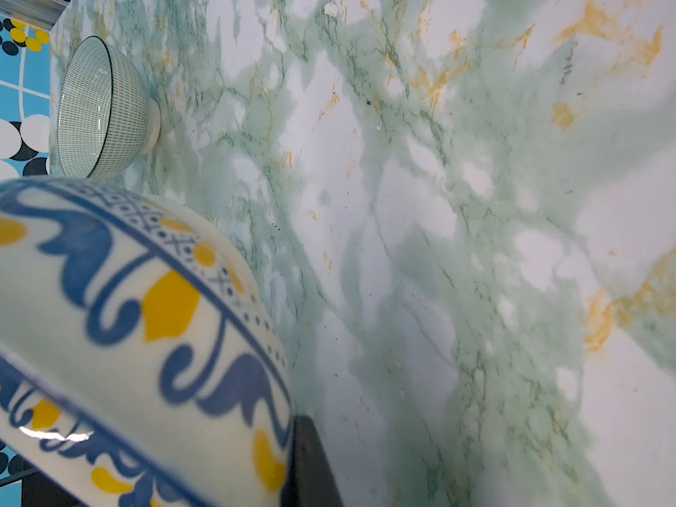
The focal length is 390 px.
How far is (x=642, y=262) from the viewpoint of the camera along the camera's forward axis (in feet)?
0.485

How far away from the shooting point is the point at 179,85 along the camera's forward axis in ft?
0.955

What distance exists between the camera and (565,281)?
0.159 metres

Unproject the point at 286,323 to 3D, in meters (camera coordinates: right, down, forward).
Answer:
(-0.031, 0.038, 0.232)

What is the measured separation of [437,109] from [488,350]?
99mm

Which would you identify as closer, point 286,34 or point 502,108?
point 502,108

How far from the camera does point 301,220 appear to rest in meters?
0.225

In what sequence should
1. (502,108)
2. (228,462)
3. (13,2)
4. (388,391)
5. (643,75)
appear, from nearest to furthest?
(228,462) → (643,75) → (502,108) → (388,391) → (13,2)

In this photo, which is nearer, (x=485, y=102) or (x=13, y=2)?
(x=485, y=102)

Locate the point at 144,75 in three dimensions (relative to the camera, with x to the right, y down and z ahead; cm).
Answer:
(-17.7, -15.4, 32.1)

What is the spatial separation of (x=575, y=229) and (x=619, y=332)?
35mm

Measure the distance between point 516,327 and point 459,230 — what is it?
41 mm

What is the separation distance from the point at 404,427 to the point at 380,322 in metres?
0.045

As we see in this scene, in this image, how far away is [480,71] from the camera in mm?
172

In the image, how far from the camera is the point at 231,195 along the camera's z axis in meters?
0.258

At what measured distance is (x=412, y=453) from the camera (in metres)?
0.192

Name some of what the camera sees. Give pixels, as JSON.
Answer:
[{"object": "pale lined bowl", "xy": [102, 107]}]

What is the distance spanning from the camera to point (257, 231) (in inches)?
9.61
